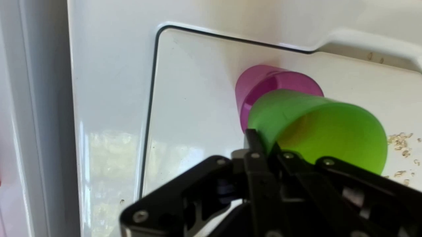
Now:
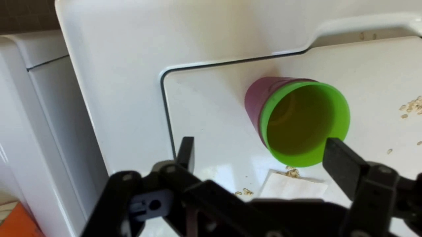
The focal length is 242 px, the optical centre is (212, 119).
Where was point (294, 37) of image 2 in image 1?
[305, 33]
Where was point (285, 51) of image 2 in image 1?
[292, 45]
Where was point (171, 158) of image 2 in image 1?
[145, 118]
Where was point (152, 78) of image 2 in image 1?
[148, 28]
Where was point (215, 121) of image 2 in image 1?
[200, 95]
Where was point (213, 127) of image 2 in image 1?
[196, 100]
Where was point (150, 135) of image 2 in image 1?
[130, 87]
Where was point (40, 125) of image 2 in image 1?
[13, 40]
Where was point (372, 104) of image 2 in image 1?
hidden
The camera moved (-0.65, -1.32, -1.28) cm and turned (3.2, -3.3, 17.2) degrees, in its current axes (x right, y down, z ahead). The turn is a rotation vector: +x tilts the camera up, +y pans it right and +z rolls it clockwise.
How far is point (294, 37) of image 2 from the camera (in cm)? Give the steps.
In image 1: (305, 33)
Lens distortion: small
Without the rotation = (305, 33) rotated by (-3.2, 3.3, -17.2) degrees = (291, 21)
Disparity in y = 21 - 37 = -16 px
Pixels from centre = 21 - 119 = -98 px
Depth = (focal length * move down - pixels from centre * move ahead) / disparity = (242 * (-1.32) - (-98) * (-1.28)) / (-16) = (-319.44 - 125.44) / (-16) = -444.88 / (-16) = 27.8 cm
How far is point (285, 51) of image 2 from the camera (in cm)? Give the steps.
In image 1: (292, 45)
Lens distortion: small
Without the rotation = (292, 45) rotated by (-3.2, 3.3, -17.2) degrees = (282, 36)
Disparity in y = 36 - 51 = -15 px
Pixels from centre = 36 - 119 = -83 px
Depth = (focal length * move down - pixels from centre * move ahead) / disparity = (242 * (-1.32) - (-83) * (-1.28)) / (-15) = (-319.44 - 106.24) / (-15) = -425.68 / (-15) = 28.4 cm
